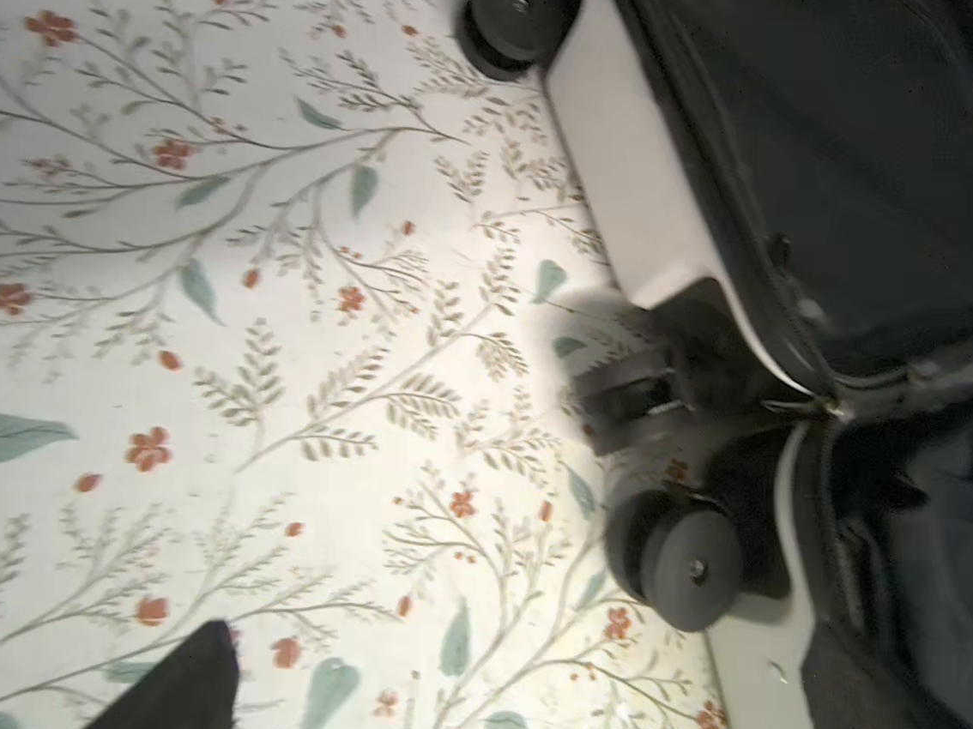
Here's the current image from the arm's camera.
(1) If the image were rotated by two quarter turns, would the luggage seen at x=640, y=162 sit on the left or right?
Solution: Left.
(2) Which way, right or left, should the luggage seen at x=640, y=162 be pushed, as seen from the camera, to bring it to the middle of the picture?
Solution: Left.
